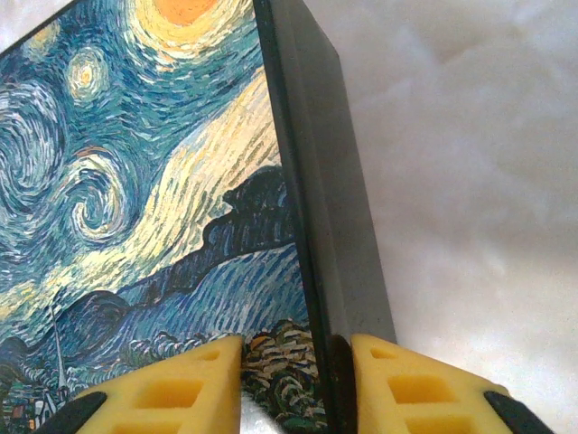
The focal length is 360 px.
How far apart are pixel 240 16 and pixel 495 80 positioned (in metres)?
0.11

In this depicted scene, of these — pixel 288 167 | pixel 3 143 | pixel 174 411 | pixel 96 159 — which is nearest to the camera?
pixel 174 411

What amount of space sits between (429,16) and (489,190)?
81mm

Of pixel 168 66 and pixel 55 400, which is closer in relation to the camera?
pixel 168 66

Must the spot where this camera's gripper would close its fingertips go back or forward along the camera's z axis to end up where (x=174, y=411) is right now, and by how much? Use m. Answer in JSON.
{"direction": "back", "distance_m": 0.034}

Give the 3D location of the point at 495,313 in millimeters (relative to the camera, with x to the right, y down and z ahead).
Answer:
(82, 37, 141)

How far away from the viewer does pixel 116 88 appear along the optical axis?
4.49 inches

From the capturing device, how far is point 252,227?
0.296 ft

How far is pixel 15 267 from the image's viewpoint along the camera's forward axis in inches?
5.42

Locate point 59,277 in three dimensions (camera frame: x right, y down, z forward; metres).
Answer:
(-0.082, 0.020, 0.125)

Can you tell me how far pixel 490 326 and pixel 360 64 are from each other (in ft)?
0.42

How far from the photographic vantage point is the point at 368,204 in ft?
0.53

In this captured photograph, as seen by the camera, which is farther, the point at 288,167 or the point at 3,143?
the point at 3,143

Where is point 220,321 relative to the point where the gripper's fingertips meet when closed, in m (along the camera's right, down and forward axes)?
(-0.019, -0.009, 0.001)

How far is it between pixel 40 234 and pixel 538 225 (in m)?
0.19

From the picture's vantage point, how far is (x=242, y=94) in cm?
9.3

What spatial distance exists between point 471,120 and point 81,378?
0.18 metres

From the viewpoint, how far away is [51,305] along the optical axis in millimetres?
127

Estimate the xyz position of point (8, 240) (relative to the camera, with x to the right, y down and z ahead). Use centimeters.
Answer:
(-11.2, 0.8, 14.0)

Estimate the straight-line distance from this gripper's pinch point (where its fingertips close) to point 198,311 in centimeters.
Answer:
2.8

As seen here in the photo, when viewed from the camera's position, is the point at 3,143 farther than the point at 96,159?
Yes

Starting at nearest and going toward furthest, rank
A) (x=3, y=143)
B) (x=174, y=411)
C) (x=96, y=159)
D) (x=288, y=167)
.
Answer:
(x=174, y=411), (x=288, y=167), (x=96, y=159), (x=3, y=143)

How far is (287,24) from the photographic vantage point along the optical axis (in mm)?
100

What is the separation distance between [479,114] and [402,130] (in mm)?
31

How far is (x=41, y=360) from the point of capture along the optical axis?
130 mm

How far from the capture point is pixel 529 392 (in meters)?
0.14

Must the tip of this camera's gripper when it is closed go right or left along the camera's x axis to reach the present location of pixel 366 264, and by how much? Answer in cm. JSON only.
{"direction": "right", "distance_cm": 2.8}
